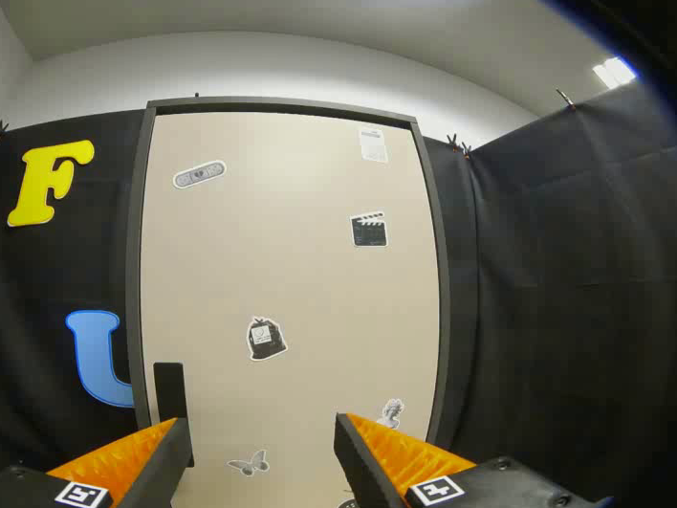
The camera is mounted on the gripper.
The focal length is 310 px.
What distance separates the shoe cabinet at 289,333 from the camera?
31.0 cm
What distance separates the cabinet door at 302,276 from the camera?
33.0 cm
What distance separates the spot at pixel 107,95 from the camera?
79.3 cm
What distance separates the spot at pixel 192,80 from the camera?
92.3 cm
What distance separates the dark upright handle at 169,390 from the camera?
25.5 cm
What distance separates the spot at pixel 250,228 from the camera?
32.5 cm
